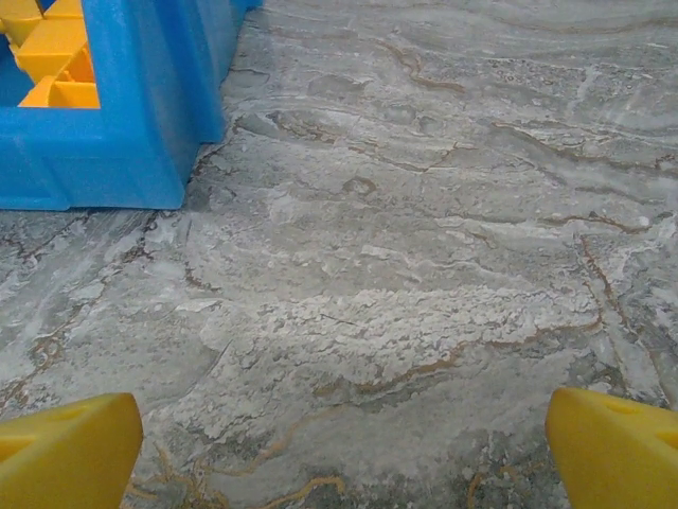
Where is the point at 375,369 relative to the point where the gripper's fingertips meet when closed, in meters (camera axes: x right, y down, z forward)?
(0.011, 0.003, 0.047)

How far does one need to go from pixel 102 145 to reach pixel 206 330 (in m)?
0.069

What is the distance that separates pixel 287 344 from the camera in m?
0.145

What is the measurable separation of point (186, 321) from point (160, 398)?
0.090 feet

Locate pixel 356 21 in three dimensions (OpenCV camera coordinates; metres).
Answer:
(0.011, -0.155, 0.273)

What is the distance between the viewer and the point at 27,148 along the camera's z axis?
0.418ft

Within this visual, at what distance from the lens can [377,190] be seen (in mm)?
187

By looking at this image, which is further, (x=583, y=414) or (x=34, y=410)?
(x=34, y=410)

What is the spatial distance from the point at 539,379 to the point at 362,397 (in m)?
0.060

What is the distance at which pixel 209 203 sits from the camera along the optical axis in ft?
0.597

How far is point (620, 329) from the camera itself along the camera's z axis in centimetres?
14.8

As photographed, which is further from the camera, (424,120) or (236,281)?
(424,120)

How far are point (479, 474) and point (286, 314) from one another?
3.17 inches

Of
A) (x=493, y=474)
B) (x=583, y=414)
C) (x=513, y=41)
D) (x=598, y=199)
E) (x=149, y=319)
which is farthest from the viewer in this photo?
(x=513, y=41)

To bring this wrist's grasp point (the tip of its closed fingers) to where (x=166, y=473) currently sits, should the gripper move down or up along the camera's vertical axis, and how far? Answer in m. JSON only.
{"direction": "down", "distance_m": 0.029}

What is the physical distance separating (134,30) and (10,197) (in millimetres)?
80

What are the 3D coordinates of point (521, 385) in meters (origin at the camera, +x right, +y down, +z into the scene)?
(0.060, 0.043, 0.137)

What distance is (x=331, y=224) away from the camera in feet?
0.575

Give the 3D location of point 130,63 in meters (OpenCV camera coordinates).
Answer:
(-0.059, -0.054, 0.115)

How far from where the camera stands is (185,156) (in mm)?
170

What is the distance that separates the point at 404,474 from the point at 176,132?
0.142 metres

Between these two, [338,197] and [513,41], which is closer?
[338,197]

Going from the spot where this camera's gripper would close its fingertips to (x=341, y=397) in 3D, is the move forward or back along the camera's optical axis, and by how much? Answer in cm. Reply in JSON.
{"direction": "forward", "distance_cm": 4.1}

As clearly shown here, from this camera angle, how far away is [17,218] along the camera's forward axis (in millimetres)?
176

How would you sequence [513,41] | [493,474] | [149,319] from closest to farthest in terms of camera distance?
[493,474] → [149,319] → [513,41]

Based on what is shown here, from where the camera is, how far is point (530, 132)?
0.210 m

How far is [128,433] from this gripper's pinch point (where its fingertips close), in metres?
0.048
